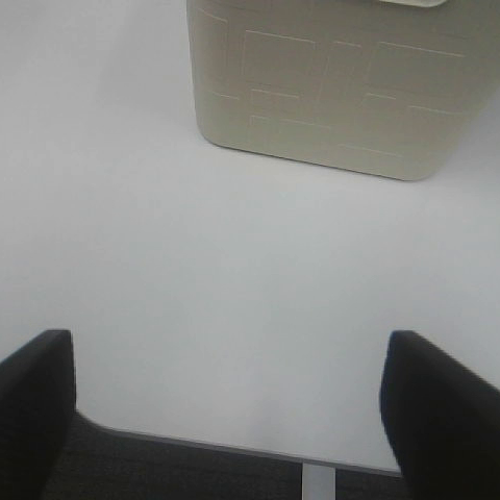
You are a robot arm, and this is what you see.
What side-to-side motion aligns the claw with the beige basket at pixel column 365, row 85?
Just about 106 mm right.

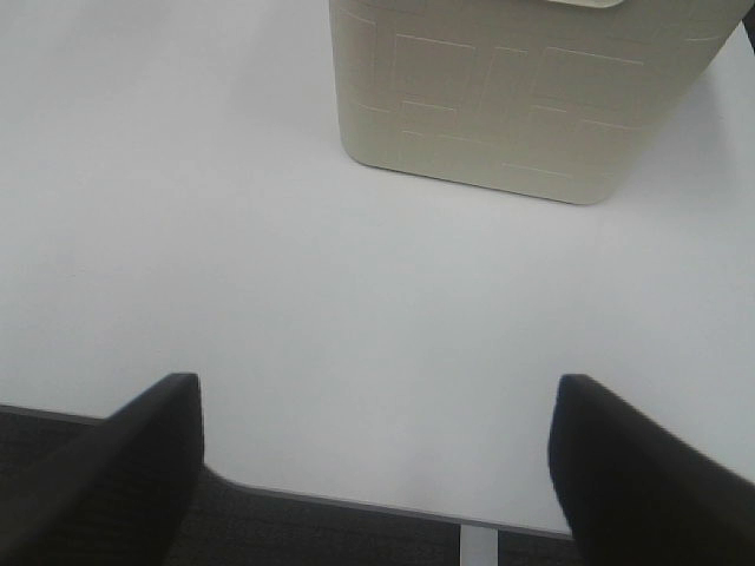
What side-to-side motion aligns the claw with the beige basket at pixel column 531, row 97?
Just about 106 mm right.

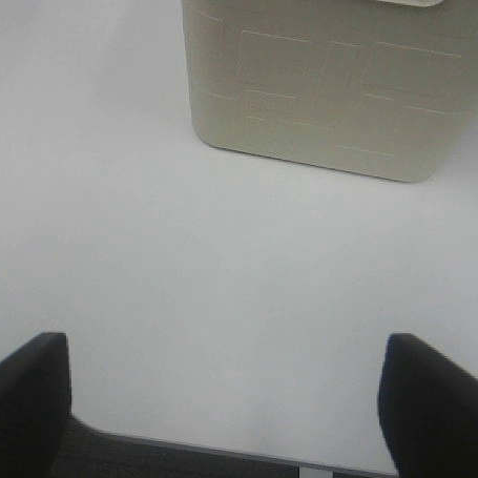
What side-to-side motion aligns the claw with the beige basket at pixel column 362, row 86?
Just about 106 mm right.

